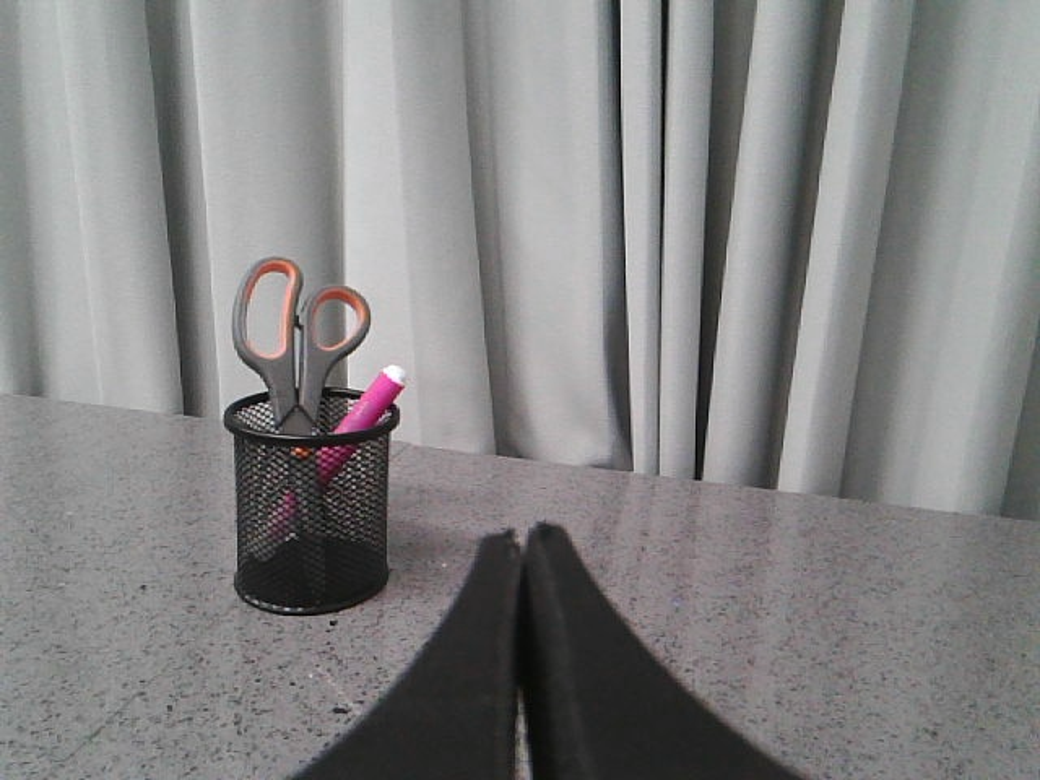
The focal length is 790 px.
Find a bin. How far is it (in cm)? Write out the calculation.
Location: (312, 506)
Opposite edges: (236, 506), (387, 497)
Apparent size = √((387 − 236)² + (506 − 497)²) = 151 px
Physical size ≈ 7.7 cm
Depth = focal length × physical size / apparent size = 790 × 7.7 / 151 = 40.3 cm
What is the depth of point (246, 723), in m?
0.324
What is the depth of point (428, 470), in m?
0.605
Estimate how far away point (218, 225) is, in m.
0.653
